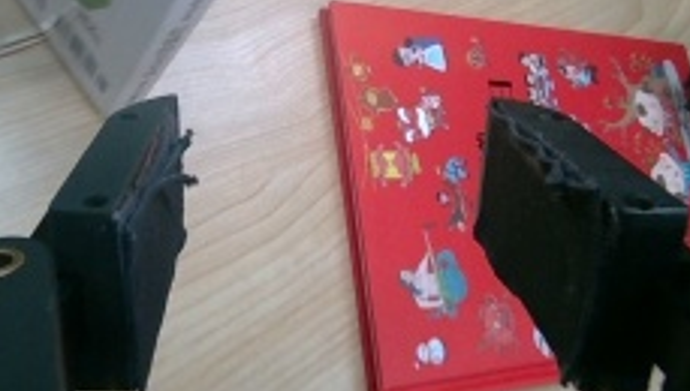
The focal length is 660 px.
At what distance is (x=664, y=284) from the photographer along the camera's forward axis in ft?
0.256

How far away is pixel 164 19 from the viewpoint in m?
0.166

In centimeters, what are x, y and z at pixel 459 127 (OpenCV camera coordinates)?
(5.2, -3.2, 31.1)

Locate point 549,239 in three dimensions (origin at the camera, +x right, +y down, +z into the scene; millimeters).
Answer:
(26, 5, 88)

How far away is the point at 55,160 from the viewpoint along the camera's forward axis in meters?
0.227

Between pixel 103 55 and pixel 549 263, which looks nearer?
pixel 549 263

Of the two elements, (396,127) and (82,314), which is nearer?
(82,314)

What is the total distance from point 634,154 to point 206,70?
23.6 cm

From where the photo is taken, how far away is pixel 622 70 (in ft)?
1.247

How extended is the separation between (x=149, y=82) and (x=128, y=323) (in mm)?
158

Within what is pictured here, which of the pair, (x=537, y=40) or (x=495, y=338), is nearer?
(x=495, y=338)

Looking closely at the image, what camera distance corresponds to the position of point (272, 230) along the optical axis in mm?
265

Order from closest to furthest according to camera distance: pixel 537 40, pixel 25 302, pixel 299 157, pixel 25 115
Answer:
pixel 25 302 < pixel 25 115 < pixel 299 157 < pixel 537 40

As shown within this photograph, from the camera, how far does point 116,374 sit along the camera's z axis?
3.11 inches

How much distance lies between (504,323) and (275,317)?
0.341 ft

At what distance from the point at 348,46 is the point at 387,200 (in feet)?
0.231

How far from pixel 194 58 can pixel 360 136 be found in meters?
0.078

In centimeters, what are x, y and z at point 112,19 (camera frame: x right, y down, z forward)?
(-6.9, -5.2, 18.4)

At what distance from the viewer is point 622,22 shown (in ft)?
1.348

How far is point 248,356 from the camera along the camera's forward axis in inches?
9.81

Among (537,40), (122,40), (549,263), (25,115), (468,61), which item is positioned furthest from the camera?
(537,40)

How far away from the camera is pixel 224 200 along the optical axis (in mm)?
257

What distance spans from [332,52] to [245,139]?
58mm
